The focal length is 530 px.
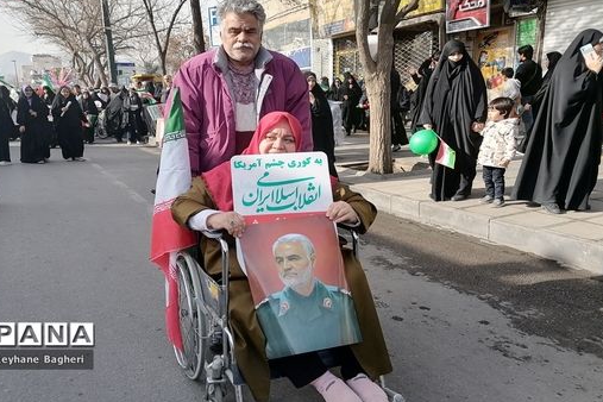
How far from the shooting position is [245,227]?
2.31m

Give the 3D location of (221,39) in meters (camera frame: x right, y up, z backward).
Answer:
(-0.44, 0.89, -2.91)

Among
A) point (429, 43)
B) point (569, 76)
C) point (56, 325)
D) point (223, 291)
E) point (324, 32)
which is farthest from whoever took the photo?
point (324, 32)

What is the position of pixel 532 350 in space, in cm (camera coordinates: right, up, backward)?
(131, -85, -305)

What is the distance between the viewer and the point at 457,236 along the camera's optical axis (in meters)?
5.49

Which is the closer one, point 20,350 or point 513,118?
point 20,350

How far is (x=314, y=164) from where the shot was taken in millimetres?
2501

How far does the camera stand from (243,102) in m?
2.90

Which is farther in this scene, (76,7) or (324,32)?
(76,7)

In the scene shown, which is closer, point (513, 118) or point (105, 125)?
point (513, 118)

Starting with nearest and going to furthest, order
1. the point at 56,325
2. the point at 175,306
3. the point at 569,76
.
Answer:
the point at 175,306 → the point at 56,325 → the point at 569,76

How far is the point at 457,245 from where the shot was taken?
5131mm

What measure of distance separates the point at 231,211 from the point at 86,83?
125ft

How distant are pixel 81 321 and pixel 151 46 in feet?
128

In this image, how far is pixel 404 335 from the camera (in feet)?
10.7

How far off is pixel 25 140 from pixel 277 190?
11.0 metres

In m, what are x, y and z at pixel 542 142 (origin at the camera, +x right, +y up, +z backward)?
(2.54, 0.62, -5.68)

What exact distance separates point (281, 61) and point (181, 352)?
5.62ft

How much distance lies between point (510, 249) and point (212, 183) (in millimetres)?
3399

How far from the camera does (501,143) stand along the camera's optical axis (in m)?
5.68

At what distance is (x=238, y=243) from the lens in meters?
2.32

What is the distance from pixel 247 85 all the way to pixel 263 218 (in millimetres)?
898

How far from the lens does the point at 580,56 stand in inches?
205
